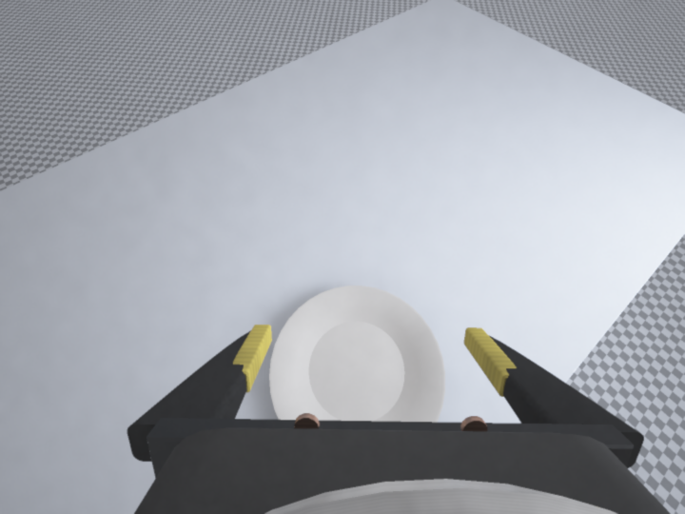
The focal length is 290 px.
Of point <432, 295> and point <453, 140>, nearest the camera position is point <432, 295>.
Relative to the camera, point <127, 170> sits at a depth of 52.3 cm.
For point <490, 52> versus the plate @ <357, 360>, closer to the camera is the plate @ <357, 360>.
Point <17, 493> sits 31.2 cm from the camera.
